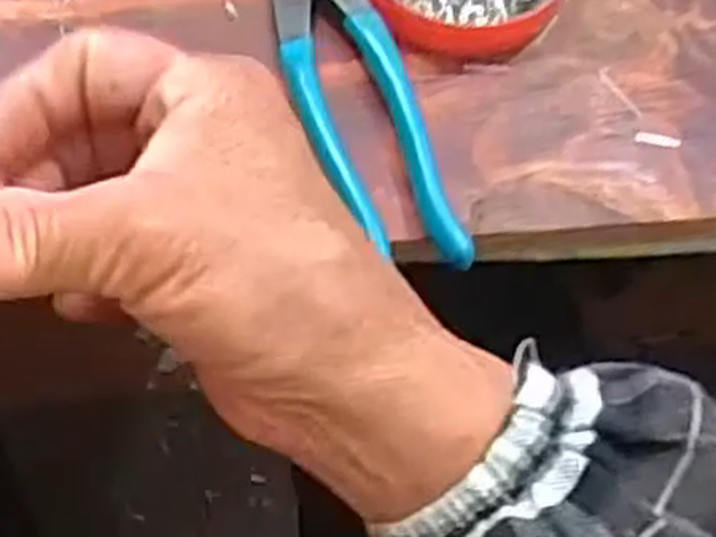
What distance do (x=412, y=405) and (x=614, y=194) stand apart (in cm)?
17.2

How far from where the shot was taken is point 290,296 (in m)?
0.22

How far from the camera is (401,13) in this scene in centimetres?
38.7

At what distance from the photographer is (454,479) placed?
0.23 metres

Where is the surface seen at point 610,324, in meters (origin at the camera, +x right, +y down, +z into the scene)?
(0.281, 0.064, 1.178)

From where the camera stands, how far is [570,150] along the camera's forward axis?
0.37 meters

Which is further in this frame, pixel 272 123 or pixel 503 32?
pixel 503 32

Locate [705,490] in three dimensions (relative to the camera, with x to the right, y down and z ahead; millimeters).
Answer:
(71, 46, 216)

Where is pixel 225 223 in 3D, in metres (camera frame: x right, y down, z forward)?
(-0.029, -0.010, 0.220)

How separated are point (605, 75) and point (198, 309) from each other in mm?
228

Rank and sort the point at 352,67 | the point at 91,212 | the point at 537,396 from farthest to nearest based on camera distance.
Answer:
the point at 352,67, the point at 537,396, the point at 91,212

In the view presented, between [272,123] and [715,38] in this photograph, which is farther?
[715,38]

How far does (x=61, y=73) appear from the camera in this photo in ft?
0.84

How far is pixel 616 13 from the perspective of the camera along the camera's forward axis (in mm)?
404

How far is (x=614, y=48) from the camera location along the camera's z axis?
0.40 metres

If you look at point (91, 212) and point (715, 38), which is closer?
point (91, 212)

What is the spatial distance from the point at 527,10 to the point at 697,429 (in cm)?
21.4

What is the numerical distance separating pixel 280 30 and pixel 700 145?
6.12 inches

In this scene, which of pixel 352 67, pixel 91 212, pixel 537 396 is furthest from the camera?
pixel 352 67

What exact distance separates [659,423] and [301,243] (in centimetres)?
8.7

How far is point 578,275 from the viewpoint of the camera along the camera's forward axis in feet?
3.75

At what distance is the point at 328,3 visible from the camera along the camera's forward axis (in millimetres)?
386

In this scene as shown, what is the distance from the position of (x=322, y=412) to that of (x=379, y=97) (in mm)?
172
